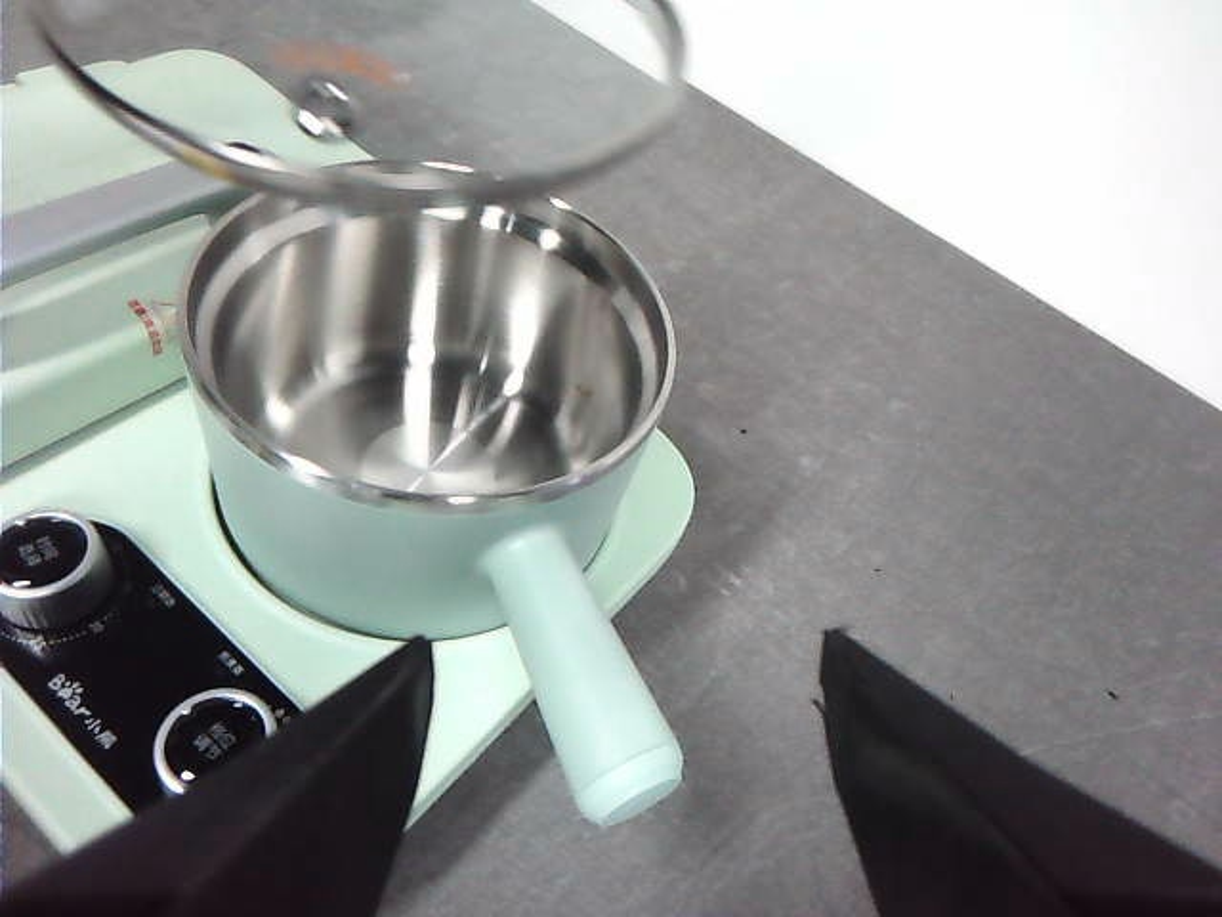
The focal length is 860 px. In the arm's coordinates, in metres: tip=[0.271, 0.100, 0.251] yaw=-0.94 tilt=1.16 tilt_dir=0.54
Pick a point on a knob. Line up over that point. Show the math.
Knob: at (58, 572)
Going straight down, the gripper lands: below the picture
Error right in the picture ≈ -0.149 m
Error up in the picture ≈ 0.095 m
Picture right, in the arm's axes = (cos(yaw), sin(yaw)) = (cos(-0.94), sin(-0.94)) = (0.590, -0.808)
Picture up, in the arm's axes = (-sin(yaw), cos(yaw)) = (0.808, 0.590)
Move = error right · picture right + error up · picture up = -0.149 · (0.590, -0.808) + 0.095 · (0.808, 0.590) = (-0.011, 0.176) m
Target = tip + move = (0.271, 0.100) + (-0.011, 0.176) = (0.260, 0.276) m
Distance to move = √((-0.011)² + 0.176²) = 0.176 m
Lined up already (within 0.02 m)? 0.176 ≥ 0.02, so no
